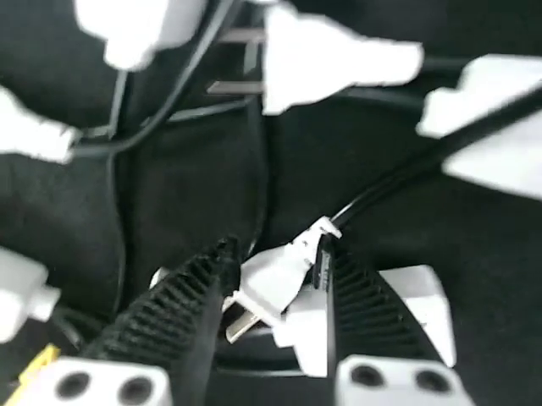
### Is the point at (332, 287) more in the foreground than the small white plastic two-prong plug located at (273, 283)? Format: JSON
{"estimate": true}

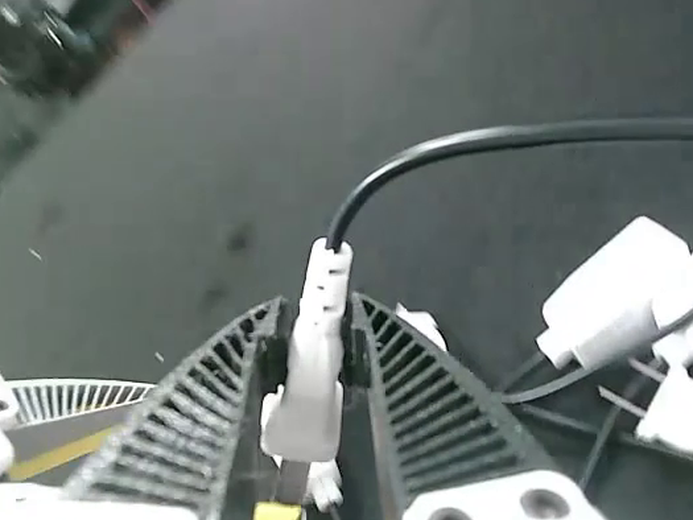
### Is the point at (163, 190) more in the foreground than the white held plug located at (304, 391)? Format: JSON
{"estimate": false}

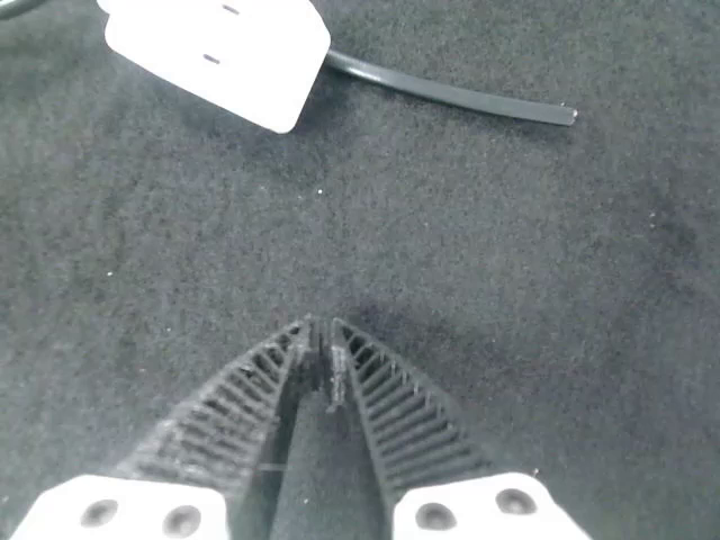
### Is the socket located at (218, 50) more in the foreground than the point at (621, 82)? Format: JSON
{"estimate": true}

